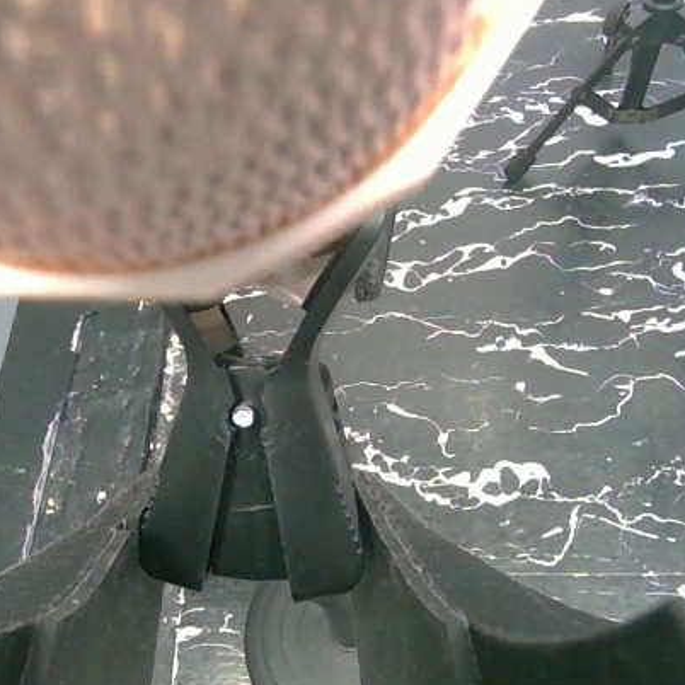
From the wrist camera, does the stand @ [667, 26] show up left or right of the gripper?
Right.
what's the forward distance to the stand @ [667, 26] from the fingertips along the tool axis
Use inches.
About 14.1 inches.
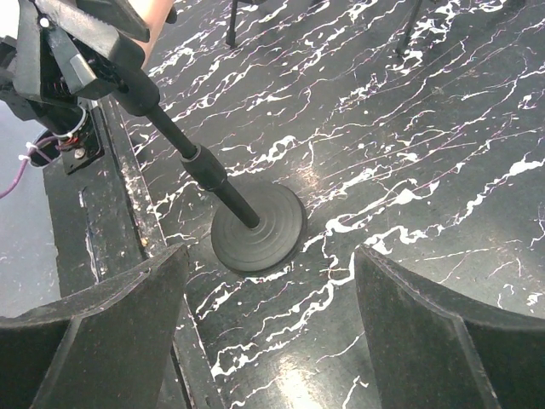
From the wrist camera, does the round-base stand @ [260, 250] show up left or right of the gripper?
Left.
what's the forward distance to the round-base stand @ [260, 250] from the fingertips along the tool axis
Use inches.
About 4.3 inches.
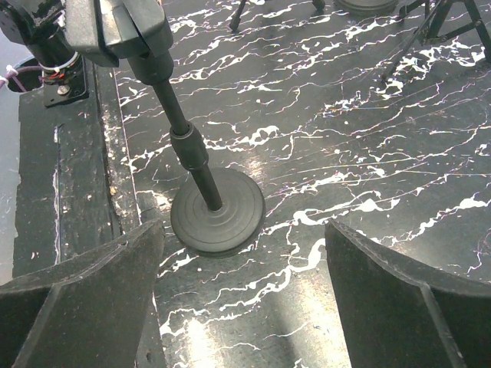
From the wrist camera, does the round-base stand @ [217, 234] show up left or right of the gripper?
Left.
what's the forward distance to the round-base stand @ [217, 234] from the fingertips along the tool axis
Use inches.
About 3.6 inches.
